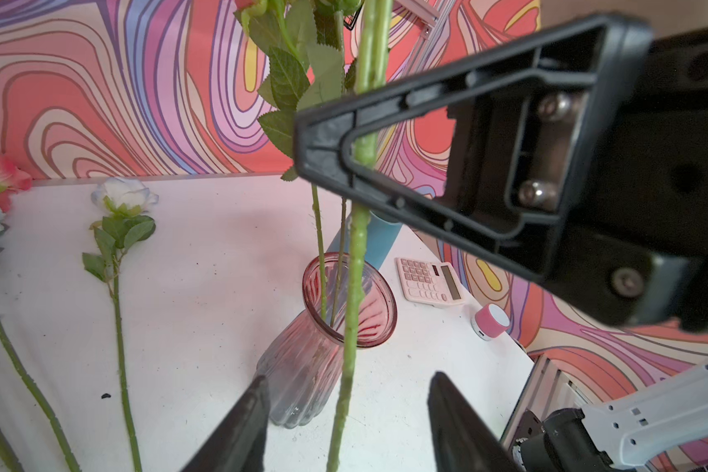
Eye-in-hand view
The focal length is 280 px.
Operator: How wide is the pink roll at (490,323) where the fingers would close on it, in millimetres? Just the number.
Robot: 76
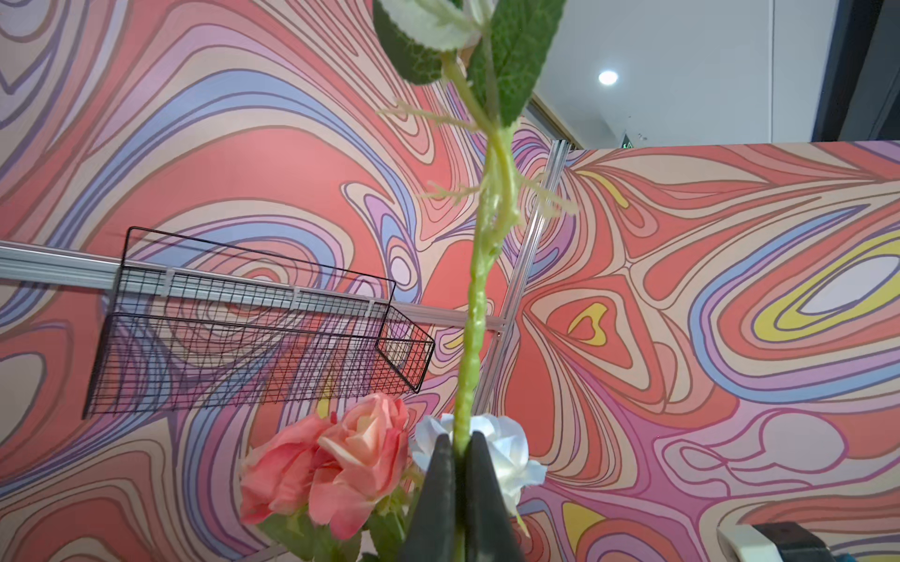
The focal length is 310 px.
Operator: How wide is the flower at (367,441) where the fingers would close on it, in millimetres? Just the number.
Robot: 60
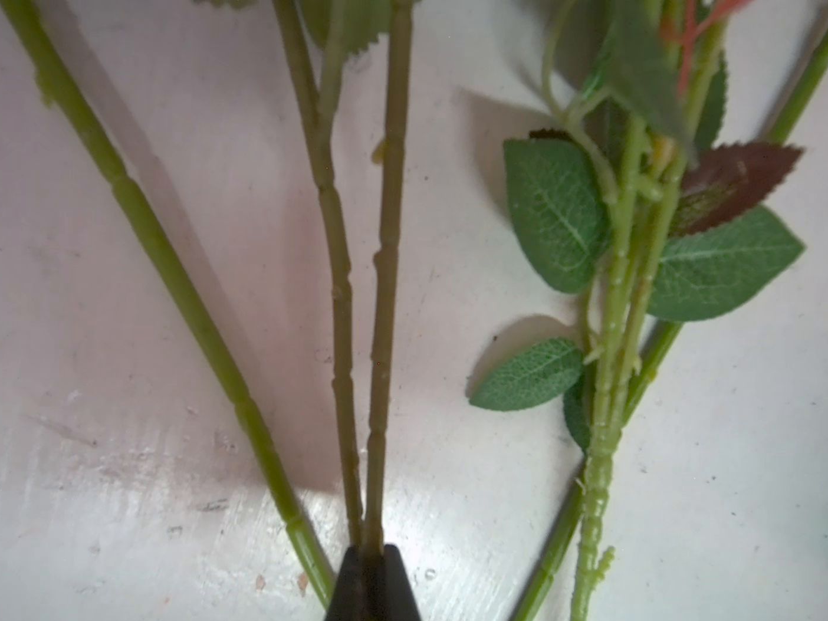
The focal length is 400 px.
Operator: How wide is the leaf at (539,372) where the fingers would close on it, in millimetres? Just the number.
Robot: 16
